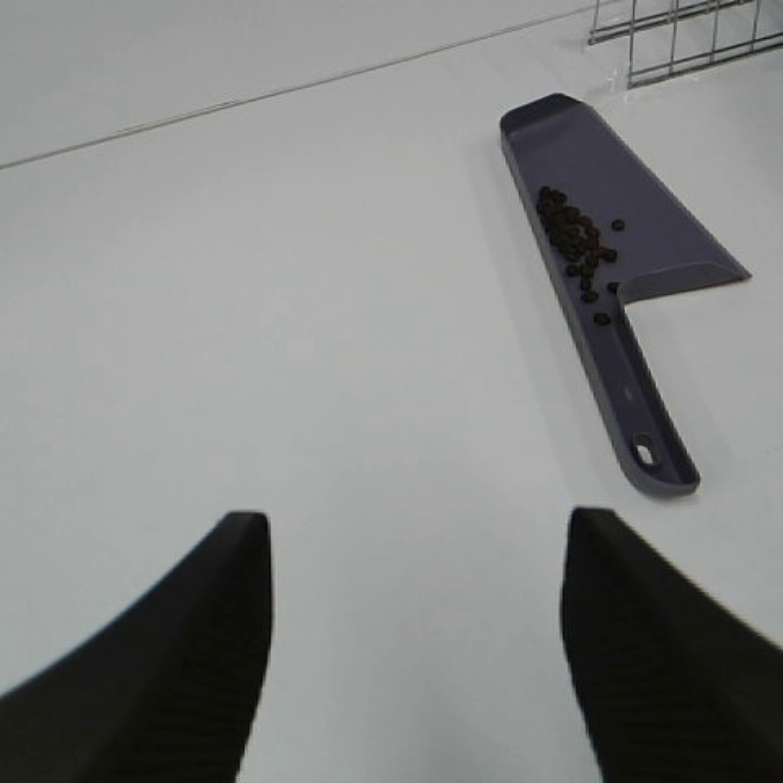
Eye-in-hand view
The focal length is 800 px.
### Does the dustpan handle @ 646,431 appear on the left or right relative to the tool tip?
right

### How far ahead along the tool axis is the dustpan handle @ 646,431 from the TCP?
0.283 m

